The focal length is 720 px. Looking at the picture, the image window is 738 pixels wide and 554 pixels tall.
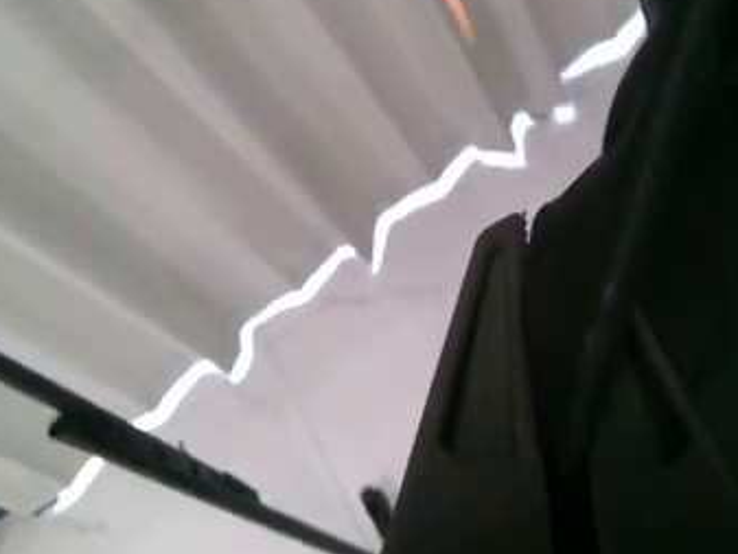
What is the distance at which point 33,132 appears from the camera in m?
1.26

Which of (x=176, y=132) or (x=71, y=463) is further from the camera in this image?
(x=71, y=463)

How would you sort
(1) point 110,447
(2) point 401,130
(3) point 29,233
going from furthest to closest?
(2) point 401,130 → (3) point 29,233 → (1) point 110,447

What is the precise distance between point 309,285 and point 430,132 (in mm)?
449

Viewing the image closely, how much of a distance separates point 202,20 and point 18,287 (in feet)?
1.96

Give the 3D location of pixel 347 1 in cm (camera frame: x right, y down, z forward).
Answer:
(-3.7, -51.2, 132.6)

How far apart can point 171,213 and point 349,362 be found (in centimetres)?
46.7

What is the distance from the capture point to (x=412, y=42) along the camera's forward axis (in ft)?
4.63

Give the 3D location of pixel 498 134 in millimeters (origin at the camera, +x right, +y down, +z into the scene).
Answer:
(297, -324, 1598)

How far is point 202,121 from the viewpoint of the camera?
136.6 centimetres

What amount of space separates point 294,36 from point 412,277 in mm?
559

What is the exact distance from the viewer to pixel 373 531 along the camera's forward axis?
1.30 meters

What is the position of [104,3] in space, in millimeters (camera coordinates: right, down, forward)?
(-411, -432, 1176)

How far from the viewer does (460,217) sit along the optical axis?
1.59m

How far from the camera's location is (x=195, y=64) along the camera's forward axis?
1.29 metres

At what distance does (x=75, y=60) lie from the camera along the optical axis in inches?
47.81

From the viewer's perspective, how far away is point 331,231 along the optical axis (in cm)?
163.7

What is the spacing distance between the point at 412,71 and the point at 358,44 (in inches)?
5.54

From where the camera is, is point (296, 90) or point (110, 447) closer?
point (110, 447)

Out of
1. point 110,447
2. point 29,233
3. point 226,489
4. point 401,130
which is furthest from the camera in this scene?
point 401,130

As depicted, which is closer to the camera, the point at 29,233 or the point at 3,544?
the point at 29,233

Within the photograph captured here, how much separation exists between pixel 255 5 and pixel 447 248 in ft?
2.07

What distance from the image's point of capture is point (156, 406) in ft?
5.61
